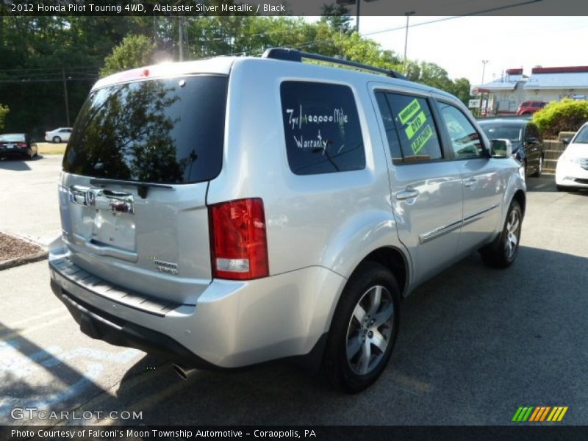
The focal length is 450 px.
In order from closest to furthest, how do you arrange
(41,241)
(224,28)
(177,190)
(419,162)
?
(177,190) → (419,162) → (41,241) → (224,28)

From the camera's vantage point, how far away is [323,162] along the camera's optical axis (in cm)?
245

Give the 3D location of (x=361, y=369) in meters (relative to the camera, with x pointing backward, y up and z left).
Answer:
(-2.81, -0.94, -0.43)

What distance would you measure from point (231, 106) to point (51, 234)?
225 inches

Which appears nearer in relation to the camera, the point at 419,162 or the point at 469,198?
the point at 419,162

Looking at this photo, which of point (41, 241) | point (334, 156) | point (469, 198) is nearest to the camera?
point (334, 156)

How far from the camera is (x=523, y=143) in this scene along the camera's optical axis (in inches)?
415

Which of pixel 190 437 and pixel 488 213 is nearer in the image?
pixel 190 437

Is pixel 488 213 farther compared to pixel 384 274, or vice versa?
pixel 488 213

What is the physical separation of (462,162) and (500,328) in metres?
1.43

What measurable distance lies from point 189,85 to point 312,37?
5373 centimetres

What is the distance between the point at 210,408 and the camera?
2682 mm

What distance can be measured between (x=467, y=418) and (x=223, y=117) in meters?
2.15

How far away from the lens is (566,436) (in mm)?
2451

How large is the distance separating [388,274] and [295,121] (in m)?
1.17

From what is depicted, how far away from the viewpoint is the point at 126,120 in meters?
2.51

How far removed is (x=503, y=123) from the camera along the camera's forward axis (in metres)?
11.2

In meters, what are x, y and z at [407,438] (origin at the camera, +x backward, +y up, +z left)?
(-2.43, -1.19, -0.62)

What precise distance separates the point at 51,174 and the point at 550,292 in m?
15.3

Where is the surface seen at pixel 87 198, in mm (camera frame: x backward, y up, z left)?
(-2598, 131, 1203)

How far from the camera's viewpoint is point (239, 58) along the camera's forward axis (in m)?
2.21

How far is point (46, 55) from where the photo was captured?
169ft

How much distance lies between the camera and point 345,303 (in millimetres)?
2523
